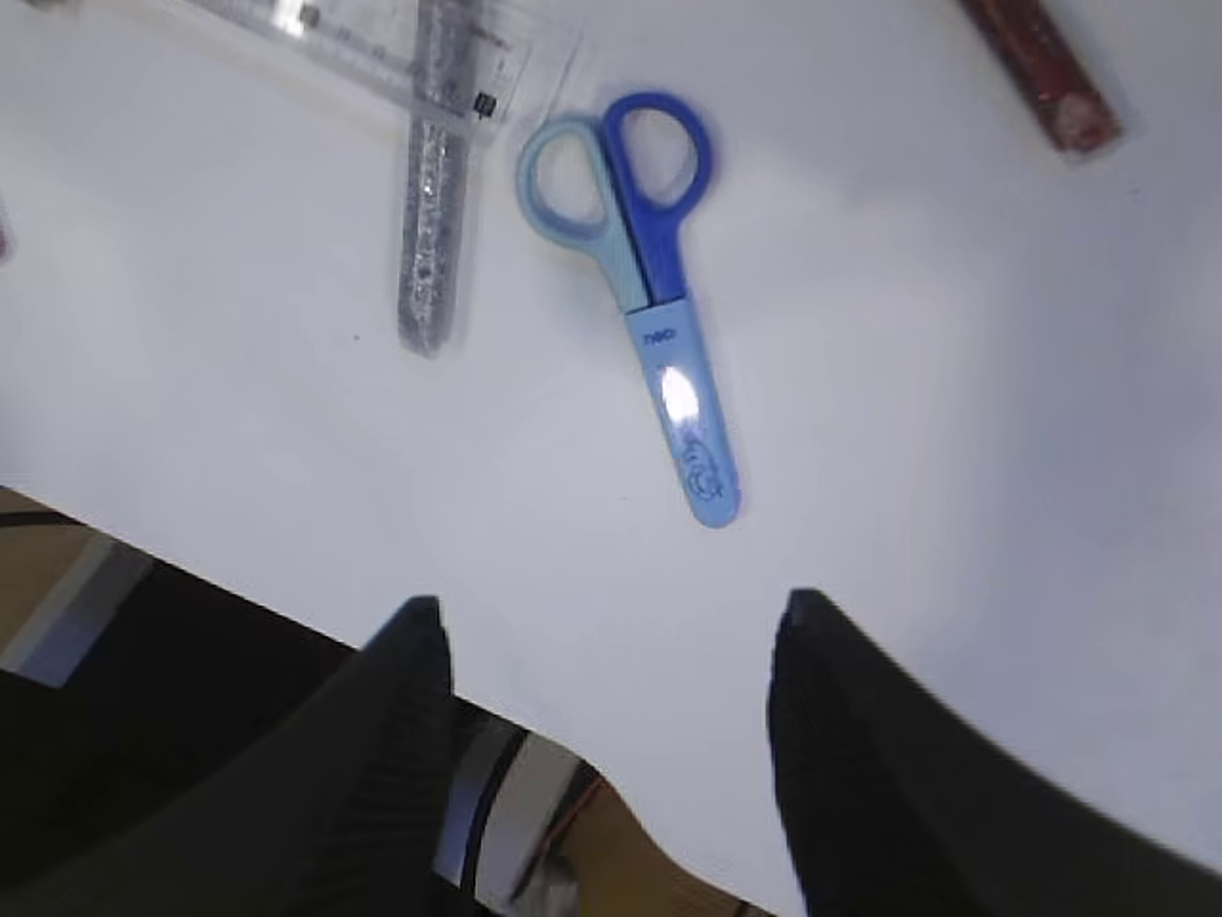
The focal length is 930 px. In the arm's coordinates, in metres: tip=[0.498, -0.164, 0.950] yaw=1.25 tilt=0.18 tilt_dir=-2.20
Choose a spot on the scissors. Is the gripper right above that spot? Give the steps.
Scissors: pixel (634, 239)
Where the gripper would land: (687, 322)
Gap right in the image ≈ -0.015 m
Gap up in the image ≈ 0.021 m
Image right, in the arm's axes = (cos(yaw), sin(yaw)) = (cos(1.25), sin(1.25)) = (0.315, 0.949)
Image up, in the arm's axes = (-sin(yaw), cos(yaw)) = (-0.949, 0.315)
Move = gap right × image right + gap up × image up = -0.015 × (0.315, 0.949) + 0.021 × (-0.949, 0.315) = (-0.025, -0.008) m
Target = tip + move = (0.498, -0.164) + (-0.025, -0.008) = (0.473, -0.172) m
Distance to move = √((-0.025)² + (-0.008)²) = 0.026 m
Lined up (within 0.02 m)? 0.026 ≥ 0.02, so no
